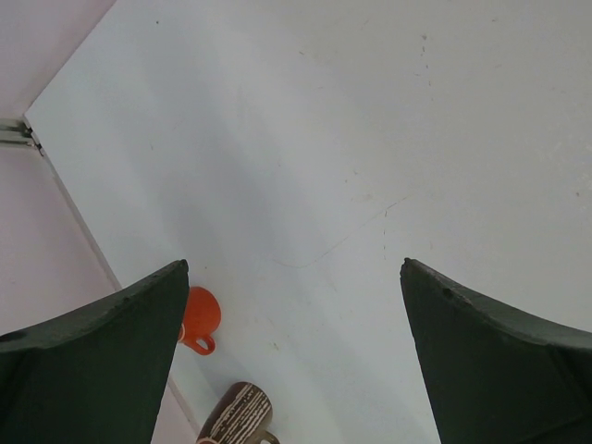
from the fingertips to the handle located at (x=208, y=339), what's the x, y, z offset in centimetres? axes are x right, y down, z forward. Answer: (-11.1, 12.6, 30.1)
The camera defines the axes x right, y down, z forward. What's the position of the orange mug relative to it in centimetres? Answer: (-11.5, 10.9, 42.7)
